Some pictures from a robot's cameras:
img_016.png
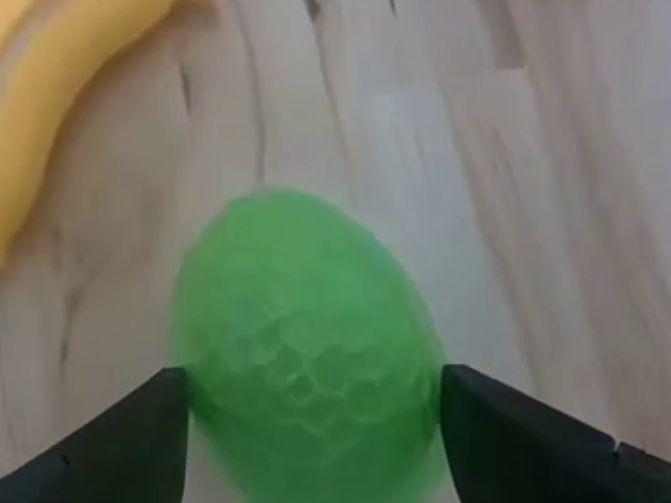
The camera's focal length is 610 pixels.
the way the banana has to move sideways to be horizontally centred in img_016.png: right.
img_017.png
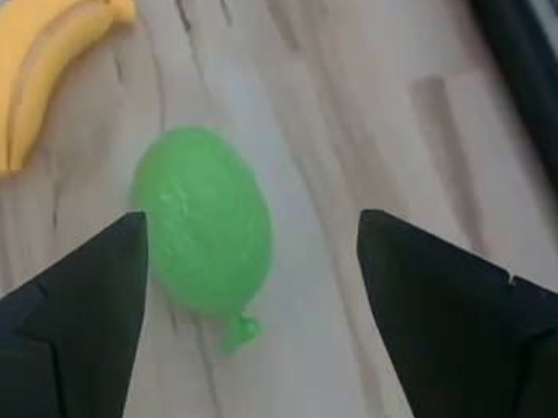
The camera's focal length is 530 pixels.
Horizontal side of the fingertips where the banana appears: left
